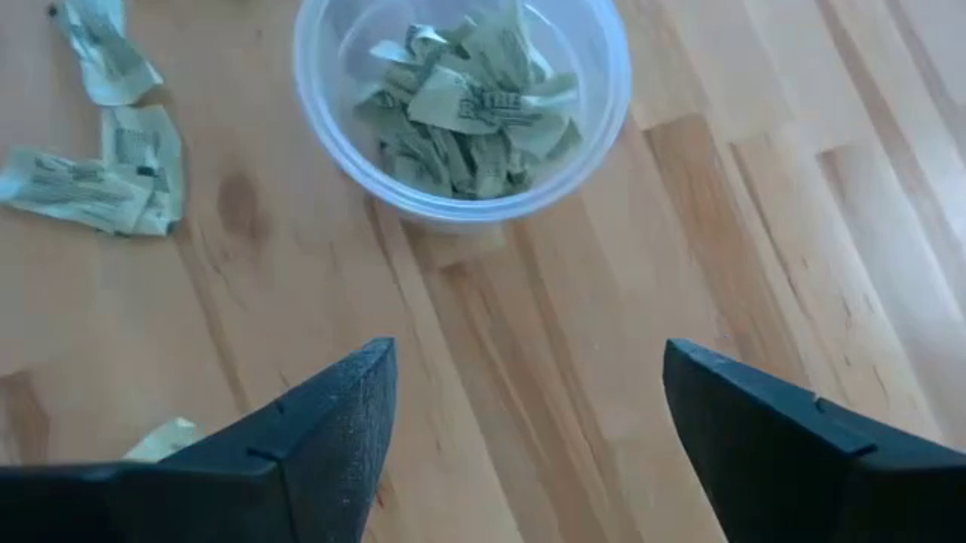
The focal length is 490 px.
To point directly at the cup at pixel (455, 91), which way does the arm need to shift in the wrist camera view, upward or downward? up
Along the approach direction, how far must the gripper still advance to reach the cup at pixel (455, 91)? 4 in
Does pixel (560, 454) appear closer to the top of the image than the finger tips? no
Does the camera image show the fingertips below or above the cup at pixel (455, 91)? below
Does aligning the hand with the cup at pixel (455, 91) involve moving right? no
